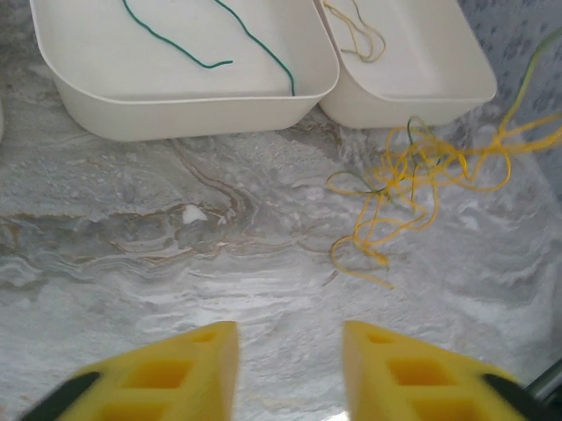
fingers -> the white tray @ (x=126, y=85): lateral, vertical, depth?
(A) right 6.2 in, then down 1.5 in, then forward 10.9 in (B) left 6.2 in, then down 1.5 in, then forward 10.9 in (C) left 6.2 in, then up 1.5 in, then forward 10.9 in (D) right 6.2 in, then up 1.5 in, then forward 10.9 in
(C)
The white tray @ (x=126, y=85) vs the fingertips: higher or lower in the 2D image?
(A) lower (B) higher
(B)
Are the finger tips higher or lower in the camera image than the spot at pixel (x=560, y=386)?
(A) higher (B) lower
(A)
